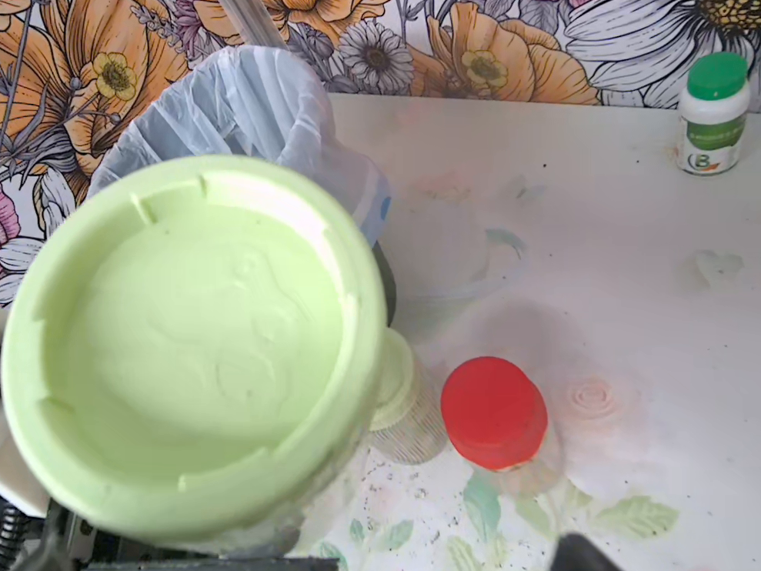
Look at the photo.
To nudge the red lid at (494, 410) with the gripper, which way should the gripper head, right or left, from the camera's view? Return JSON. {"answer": "right"}
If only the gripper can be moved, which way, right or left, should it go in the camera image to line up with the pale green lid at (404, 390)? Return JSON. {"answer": "right"}
